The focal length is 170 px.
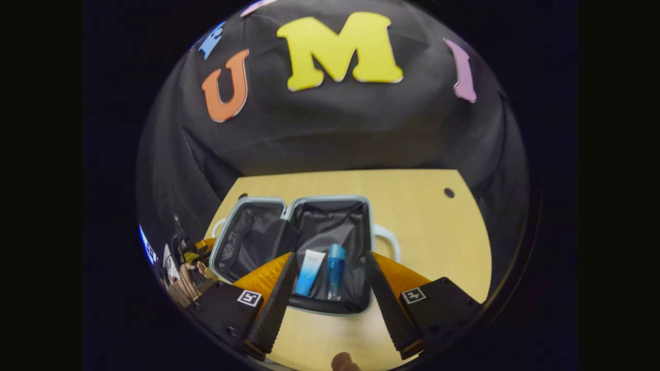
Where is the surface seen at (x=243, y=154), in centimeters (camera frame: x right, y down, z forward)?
(-35.5, -22.4, 63.2)

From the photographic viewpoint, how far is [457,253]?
348 millimetres

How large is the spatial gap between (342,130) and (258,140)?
0.32 m

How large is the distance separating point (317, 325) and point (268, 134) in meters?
0.71

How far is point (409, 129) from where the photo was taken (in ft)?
1.70

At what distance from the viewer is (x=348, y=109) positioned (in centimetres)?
49.8

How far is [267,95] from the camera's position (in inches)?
17.57

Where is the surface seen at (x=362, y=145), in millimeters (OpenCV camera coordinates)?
(134, -242, 600)

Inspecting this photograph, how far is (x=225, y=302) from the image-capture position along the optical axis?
0.06 metres

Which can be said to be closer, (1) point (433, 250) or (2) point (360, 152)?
(1) point (433, 250)

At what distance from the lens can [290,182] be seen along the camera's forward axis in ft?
2.19

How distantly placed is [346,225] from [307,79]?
541 mm

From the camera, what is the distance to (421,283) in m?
0.09

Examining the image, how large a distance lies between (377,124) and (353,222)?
396mm

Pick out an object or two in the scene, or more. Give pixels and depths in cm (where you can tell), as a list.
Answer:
- counter (428, 226): 43.1 cm
- blue bottle (335, 263)
- white-and-blue tube (309, 265)

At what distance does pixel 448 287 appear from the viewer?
6.7cm

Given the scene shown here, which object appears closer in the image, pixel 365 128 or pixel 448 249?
pixel 448 249

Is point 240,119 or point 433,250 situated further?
point 240,119
